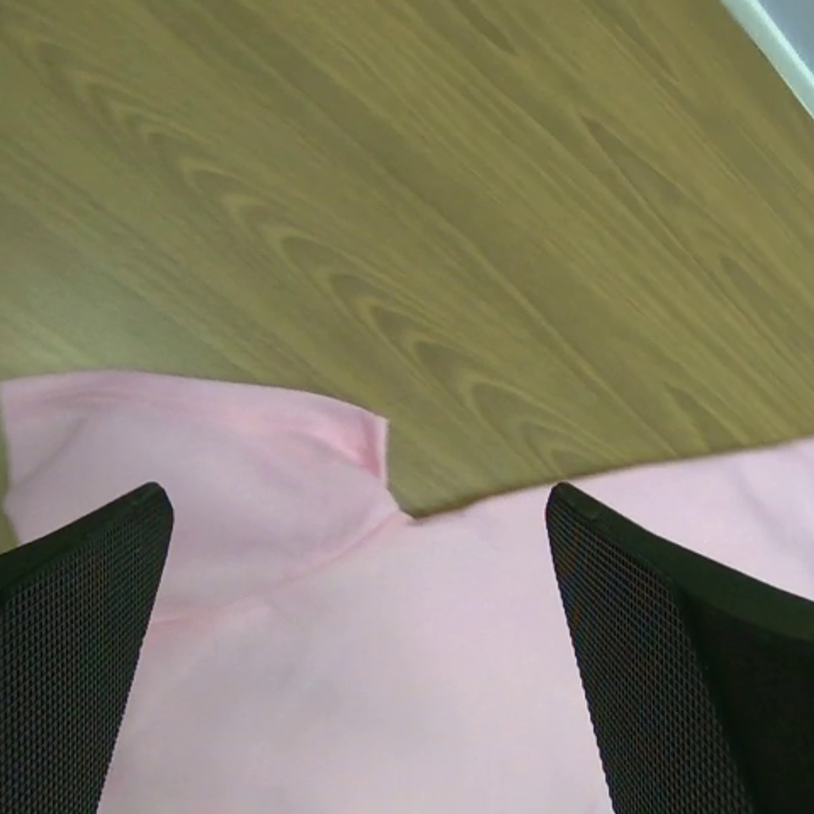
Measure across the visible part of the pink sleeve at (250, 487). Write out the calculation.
True span ≈ 15.2 cm
Edge pixels: (5, 503), (384, 479)
Span in pixels = √((384 - 5)² + (503 - 479)²) = 380 px
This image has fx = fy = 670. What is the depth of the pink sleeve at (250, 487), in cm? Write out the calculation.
Distance from the camera = focal length × true span / span in pixels = 670 × 15.2 / 380 = 26.8 cm
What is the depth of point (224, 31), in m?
0.286
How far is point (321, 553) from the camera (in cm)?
28.9
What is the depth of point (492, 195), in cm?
33.5
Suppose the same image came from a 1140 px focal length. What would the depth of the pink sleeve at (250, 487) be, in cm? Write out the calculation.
Distance from the camera = focal length × true span / span in pixels = 1140 × 15.2 / 380 = 45.6 cm
